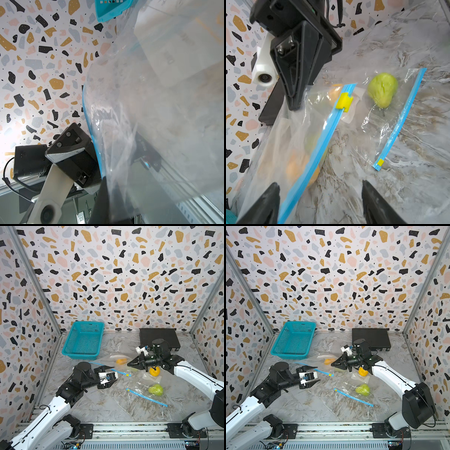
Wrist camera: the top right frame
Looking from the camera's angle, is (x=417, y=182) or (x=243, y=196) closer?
(x=417, y=182)

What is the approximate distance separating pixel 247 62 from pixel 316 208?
2.182 ft

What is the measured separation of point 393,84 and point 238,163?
25.49 inches

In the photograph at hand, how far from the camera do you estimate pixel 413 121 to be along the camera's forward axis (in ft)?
1.043

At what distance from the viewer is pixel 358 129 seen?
1.209 ft

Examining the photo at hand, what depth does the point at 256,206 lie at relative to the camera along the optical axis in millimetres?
63

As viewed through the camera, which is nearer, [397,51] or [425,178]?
[425,178]

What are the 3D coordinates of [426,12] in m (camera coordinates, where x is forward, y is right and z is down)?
(0.500, 0.303, -0.325)

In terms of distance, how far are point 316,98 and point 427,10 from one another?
0.597m

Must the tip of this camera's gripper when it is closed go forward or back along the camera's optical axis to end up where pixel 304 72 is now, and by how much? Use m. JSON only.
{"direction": "forward", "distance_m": 0.034}

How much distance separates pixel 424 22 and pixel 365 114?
36.9 cm

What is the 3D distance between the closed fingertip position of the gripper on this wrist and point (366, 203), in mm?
33

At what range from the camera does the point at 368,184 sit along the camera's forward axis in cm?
9.1

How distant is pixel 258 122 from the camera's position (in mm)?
585

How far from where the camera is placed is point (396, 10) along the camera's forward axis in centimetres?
59.3

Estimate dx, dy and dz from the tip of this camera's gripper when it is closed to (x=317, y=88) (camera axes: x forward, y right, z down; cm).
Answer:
(3.7, -0.8, -7.6)

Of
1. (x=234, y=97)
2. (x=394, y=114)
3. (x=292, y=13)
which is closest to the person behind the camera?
(x=292, y=13)

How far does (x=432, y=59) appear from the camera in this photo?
1.273ft

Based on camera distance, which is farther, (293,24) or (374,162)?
(374,162)

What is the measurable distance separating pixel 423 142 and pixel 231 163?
66.1cm

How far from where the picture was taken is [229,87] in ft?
1.611

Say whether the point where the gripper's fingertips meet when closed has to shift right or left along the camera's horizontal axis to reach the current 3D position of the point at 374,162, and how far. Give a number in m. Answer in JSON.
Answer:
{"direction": "right", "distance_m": 0.096}

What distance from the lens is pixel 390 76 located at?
0.347 metres

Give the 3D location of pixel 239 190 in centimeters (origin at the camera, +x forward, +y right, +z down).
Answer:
(43.8, -39.0, 29.3)

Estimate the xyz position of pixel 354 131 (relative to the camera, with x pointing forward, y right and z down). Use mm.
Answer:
(370, 43, 53)

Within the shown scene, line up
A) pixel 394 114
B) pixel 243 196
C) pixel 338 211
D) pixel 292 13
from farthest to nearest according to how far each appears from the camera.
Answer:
pixel 243 196, pixel 394 114, pixel 338 211, pixel 292 13

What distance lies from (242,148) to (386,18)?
853mm
